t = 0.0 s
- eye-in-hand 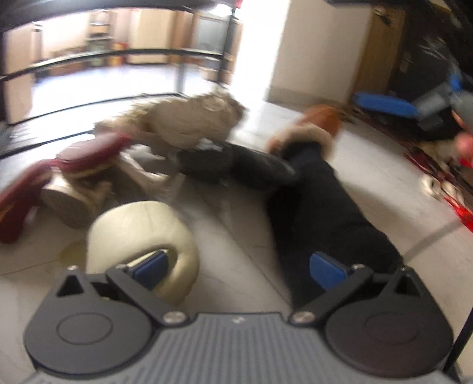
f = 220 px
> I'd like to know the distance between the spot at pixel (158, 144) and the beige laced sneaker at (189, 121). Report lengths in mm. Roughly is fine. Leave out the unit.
117
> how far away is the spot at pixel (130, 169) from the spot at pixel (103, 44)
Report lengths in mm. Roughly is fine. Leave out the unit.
3042
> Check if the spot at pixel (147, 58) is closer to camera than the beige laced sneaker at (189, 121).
no
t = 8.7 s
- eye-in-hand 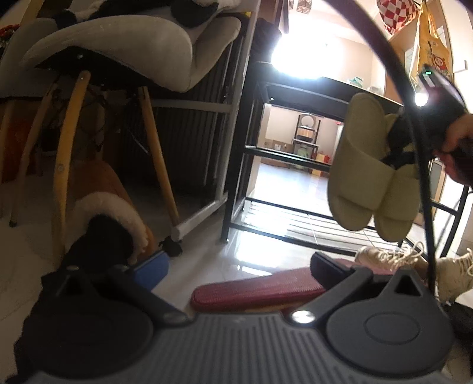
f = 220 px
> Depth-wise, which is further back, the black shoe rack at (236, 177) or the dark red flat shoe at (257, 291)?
black shoe rack
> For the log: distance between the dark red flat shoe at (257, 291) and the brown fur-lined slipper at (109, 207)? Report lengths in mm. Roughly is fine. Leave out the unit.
300
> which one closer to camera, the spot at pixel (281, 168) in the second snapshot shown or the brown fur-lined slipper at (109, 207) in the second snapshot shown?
brown fur-lined slipper at (109, 207) in the second snapshot shown
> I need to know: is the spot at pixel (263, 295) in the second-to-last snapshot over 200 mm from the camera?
yes
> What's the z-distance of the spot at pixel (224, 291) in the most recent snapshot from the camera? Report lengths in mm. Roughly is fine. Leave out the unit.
352
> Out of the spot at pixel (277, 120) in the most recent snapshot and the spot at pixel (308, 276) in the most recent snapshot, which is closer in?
spot at pixel (308, 276) in the most recent snapshot
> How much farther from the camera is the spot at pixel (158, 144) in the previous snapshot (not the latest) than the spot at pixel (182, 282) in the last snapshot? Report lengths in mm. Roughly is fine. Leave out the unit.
62
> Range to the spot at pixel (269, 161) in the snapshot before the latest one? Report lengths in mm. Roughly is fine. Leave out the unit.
427
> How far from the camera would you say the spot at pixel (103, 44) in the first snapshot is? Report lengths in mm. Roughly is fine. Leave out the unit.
1932
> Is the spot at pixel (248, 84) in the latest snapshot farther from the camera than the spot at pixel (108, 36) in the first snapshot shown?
no
